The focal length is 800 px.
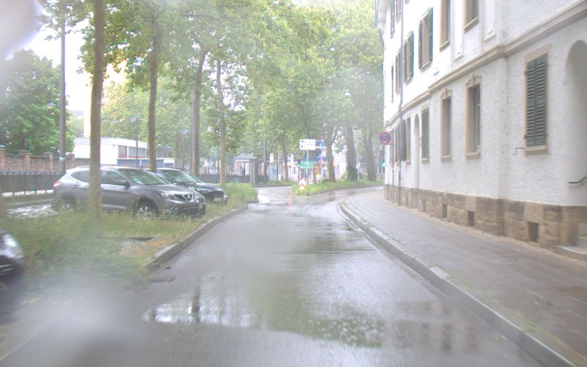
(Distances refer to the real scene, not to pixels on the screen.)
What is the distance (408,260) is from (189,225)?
7.01 metres

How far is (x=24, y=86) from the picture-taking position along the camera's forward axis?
74903 millimetres

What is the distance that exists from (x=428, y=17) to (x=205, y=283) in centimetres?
1718

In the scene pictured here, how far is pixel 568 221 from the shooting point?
43.6 feet

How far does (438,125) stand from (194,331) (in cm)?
1643

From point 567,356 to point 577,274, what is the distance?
461 cm

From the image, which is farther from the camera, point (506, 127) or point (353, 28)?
point (353, 28)

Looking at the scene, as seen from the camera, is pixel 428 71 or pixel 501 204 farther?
pixel 428 71

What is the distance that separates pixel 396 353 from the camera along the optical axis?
24.2 feet

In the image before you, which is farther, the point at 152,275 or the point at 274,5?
the point at 274,5

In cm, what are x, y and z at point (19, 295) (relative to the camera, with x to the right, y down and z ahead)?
(-254, 99, 750)

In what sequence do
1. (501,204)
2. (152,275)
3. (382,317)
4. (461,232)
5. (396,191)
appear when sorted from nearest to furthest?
1. (382,317)
2. (152,275)
3. (501,204)
4. (461,232)
5. (396,191)

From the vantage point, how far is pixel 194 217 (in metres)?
20.1

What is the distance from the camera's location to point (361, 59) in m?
74.6

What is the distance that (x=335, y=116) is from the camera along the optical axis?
7144cm

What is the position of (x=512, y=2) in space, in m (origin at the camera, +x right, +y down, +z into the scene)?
(4.49, -3.55, 16.37)

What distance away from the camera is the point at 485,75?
18110mm

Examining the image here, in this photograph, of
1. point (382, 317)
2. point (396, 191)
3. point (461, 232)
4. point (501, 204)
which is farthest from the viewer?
point (396, 191)

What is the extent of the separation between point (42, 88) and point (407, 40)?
168 feet

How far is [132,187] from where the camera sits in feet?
71.3

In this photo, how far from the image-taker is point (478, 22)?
18.3 metres

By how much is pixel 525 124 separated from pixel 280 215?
176 ft

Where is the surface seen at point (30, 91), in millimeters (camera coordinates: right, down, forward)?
(-24265, -8067, 74324)
